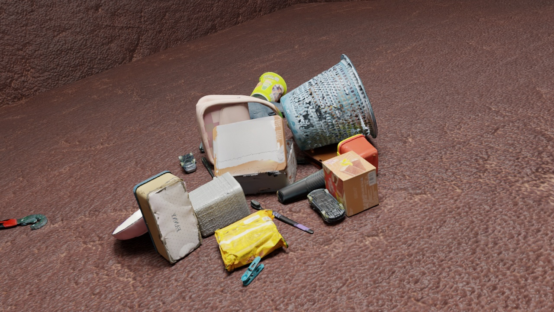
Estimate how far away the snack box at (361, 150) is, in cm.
92.4
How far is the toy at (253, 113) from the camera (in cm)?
129.4
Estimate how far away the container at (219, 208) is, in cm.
87.5
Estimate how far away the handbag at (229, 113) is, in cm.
110.6
